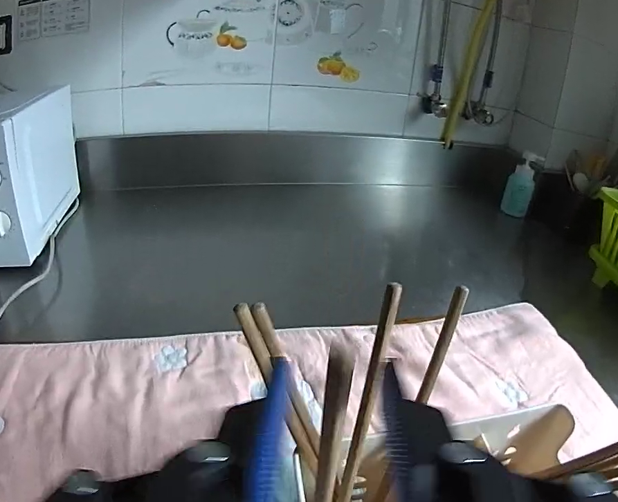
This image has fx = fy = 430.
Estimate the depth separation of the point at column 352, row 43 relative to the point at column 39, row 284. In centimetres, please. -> Approx. 31 centimeters.
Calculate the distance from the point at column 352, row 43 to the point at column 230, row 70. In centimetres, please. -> Approx. 28 centimeters.
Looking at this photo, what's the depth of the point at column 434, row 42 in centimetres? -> Approx. 90 centimeters.
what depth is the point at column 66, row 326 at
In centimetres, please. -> Approx. 50 centimeters.
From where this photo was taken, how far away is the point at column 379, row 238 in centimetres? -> Approx. 78 centimeters.
